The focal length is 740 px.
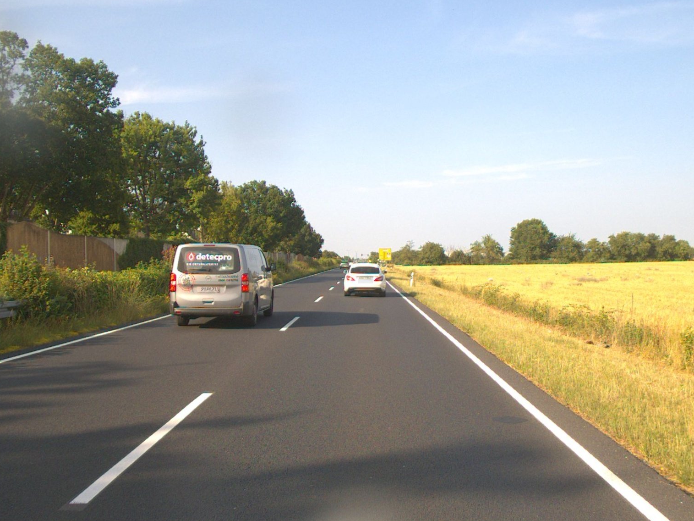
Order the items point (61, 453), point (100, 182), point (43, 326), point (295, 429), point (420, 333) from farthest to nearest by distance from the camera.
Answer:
point (100, 182)
point (420, 333)
point (43, 326)
point (295, 429)
point (61, 453)

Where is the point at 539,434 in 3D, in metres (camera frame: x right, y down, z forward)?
(1.79, 1.54, 6.81)

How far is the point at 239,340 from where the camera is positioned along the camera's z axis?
48.2ft

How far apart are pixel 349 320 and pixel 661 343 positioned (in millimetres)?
7705

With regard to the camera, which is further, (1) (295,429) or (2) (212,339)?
(2) (212,339)

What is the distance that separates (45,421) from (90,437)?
0.86 meters

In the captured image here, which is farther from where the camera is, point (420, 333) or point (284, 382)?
point (420, 333)

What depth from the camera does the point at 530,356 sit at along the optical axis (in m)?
11.1

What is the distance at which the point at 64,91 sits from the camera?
1932 inches

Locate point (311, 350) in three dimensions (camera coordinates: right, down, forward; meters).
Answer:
(-0.62, 1.51, 13.06)

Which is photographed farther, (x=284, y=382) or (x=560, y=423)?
(x=284, y=382)

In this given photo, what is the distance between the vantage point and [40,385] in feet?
30.6

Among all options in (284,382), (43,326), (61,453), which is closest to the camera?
(61,453)

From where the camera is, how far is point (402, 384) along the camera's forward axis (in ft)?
31.1

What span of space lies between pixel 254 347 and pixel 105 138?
160 feet

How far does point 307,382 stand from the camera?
9.60 meters

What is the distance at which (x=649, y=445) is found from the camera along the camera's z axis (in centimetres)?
601

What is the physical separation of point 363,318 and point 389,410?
12.6 m

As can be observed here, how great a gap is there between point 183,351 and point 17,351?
276 cm

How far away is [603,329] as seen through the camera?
21.2 meters

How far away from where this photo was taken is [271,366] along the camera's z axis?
36.3 ft

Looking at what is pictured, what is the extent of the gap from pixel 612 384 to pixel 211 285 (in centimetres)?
903

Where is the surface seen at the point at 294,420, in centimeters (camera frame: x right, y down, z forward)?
(-52, 150, 731)
